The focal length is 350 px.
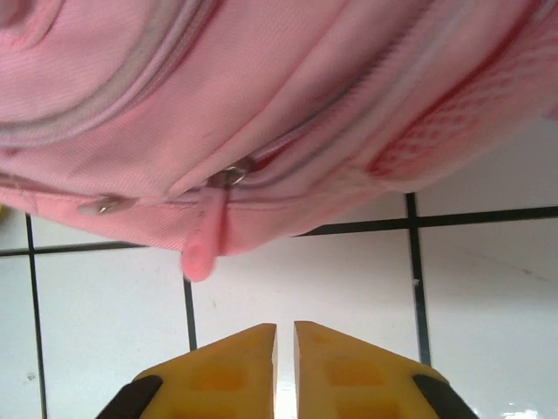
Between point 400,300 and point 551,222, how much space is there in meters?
0.06

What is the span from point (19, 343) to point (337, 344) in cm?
20.6

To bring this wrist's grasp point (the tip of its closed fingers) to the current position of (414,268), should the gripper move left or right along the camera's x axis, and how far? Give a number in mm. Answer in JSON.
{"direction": "right", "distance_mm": 49}

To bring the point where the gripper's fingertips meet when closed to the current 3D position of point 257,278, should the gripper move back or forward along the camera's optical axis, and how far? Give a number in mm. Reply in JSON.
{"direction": "forward", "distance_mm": 55}

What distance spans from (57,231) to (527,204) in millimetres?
215

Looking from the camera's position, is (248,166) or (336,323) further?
(336,323)

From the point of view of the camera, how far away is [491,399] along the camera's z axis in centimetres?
12.1

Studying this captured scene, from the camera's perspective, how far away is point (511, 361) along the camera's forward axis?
0.12 meters

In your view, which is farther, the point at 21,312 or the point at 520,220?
the point at 21,312

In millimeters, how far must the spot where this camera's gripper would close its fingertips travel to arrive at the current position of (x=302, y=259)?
52

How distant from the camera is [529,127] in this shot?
0.12m

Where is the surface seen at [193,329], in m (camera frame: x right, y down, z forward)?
(-0.039, 0.054, 0.159)

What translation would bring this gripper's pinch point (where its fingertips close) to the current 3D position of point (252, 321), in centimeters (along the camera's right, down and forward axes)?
(-1.4, 1.3, 5.6)

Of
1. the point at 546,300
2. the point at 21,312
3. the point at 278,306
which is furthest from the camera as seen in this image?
the point at 21,312

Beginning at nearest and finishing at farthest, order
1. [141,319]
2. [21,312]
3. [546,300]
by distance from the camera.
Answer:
[546,300] < [141,319] < [21,312]

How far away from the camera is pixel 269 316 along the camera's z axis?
0.15m

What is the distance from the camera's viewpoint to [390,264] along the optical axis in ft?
0.43

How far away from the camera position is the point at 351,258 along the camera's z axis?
0.14 m

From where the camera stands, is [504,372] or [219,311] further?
[219,311]

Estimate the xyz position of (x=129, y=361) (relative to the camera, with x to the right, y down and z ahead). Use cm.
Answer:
(-7.5, 7.4, 17.0)

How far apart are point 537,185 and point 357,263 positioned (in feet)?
0.22

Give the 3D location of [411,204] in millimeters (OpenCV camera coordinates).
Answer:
(49, -3, 128)

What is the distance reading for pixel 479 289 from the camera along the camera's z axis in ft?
0.40

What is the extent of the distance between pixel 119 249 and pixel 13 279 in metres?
0.08

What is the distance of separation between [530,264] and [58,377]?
0.23 meters

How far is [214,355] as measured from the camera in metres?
0.07

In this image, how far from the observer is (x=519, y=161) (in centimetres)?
11.7
